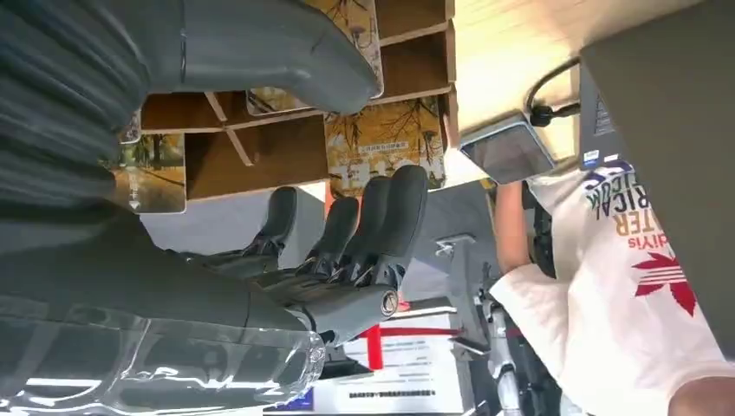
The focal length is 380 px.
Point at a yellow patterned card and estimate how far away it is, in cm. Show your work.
Position in the image: (381, 139)
Edge pixels: (326, 153), (442, 142)
Size in pixels = sqrt((442 - 326)^2 + (153 - 142)^2) = 117 px
Physical size ≈ 5.7 cm
Depth = focal length * physical size / size in pixels = 380 * 5.7 / 117 = 18.5 cm
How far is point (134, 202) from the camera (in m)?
0.194
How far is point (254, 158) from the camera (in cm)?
19.8
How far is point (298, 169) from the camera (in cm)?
19.7
